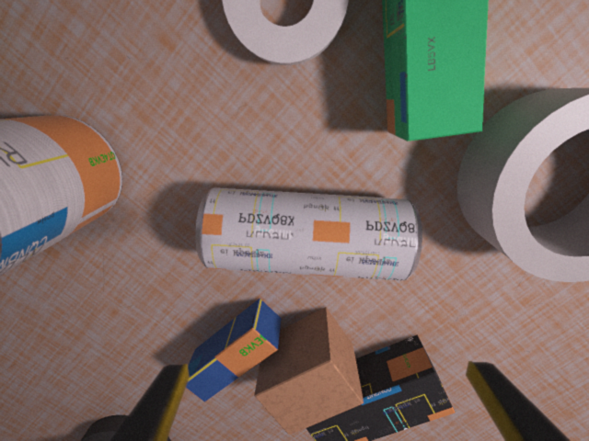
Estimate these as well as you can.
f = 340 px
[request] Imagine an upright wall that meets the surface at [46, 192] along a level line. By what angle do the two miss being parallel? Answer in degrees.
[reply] 0
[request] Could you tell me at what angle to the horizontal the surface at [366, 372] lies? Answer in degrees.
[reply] 90
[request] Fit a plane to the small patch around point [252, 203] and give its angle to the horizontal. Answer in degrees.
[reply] 61
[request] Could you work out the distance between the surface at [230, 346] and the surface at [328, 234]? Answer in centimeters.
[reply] 11.5
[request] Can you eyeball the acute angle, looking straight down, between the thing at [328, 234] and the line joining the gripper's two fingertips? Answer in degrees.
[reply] 3
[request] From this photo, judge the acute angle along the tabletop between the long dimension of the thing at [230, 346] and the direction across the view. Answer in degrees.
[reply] 42
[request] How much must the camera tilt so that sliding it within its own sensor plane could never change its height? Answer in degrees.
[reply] 21
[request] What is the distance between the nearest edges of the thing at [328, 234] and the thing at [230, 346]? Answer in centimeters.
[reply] 4.2
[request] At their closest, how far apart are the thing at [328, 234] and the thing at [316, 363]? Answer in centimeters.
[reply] 4.7
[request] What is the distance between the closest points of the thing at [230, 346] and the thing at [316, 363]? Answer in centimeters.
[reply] 0.6
